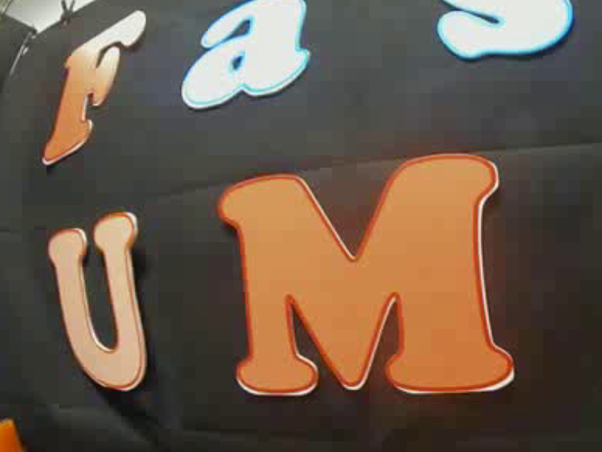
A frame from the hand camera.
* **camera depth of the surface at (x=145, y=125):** 79 centimetres
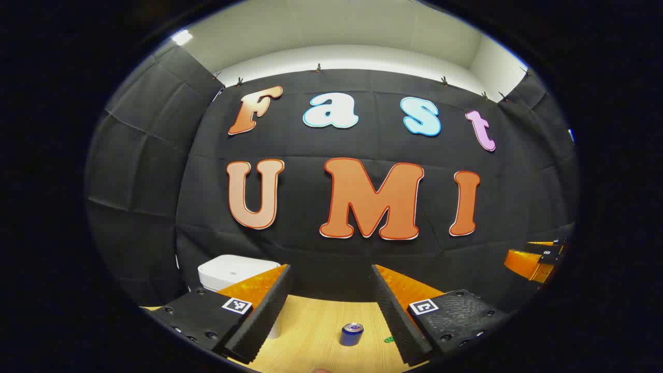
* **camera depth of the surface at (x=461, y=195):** 52 centimetres
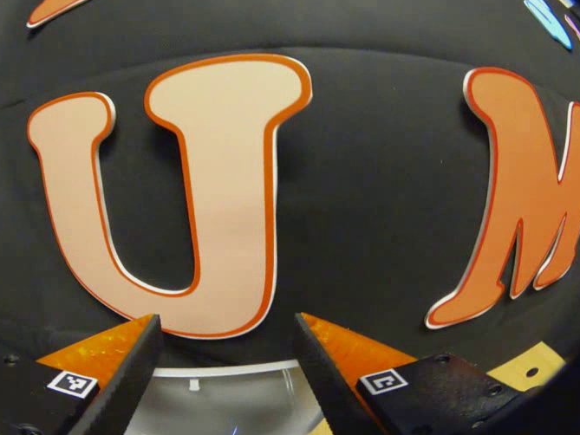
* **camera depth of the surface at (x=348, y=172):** 22 centimetres
